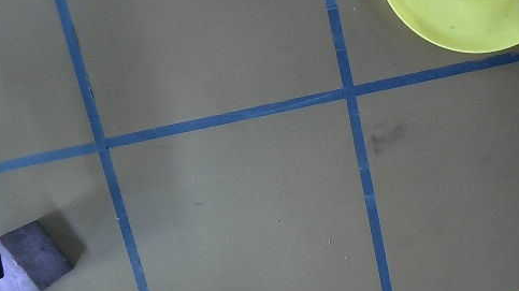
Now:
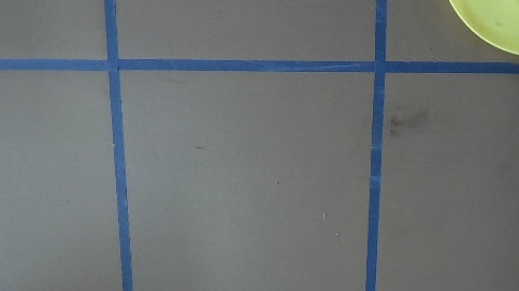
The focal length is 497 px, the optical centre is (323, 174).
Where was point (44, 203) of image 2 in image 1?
[66, 286]
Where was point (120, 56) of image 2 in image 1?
[106, 136]
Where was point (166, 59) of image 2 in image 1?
[148, 129]
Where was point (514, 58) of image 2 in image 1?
[474, 56]
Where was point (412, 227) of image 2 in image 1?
[414, 235]
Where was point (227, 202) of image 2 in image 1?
[235, 249]
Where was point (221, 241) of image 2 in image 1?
[238, 286]
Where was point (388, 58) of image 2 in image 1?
[355, 82]
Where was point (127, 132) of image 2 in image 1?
[128, 204]
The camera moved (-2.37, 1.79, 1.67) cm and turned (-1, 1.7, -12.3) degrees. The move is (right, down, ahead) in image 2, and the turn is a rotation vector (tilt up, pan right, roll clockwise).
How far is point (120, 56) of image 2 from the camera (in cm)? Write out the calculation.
Match in image 1: (106, 136)
Lens distortion: small
Without the rotation = (106, 136) rotated by (1, -1.7, 12.3) degrees = (102, 79)
Shift in y = 79 - 56 = 23 px
Pixels from centre = 79 - 174 = -95 px
Depth = (focal length × move down - pixels from centre × move ahead) / shift = (497 × 1.79 - (-95) × 1.67) / 23 = (889.63 - (-158.65)) / 23 = 1048.28 / 23 = 45.6 cm
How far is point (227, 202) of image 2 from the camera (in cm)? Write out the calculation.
Match in image 1: (235, 249)
Lens distortion: small
Without the rotation = (235, 249) rotated by (1, -1.7, 12.3) degrees = (207, 219)
Shift in x = 207 - 227 = -20 px
Pixels from centre = 207 - 323 = -116 px
Depth = (focal length × move right - pixels from centre × move ahead) / shift = (497 × (-2.37) - (-116) × 1.67) / (-20) = (-1177.89 - (-193.72)) / (-20) = -984.17 / (-20) = 49.2 cm
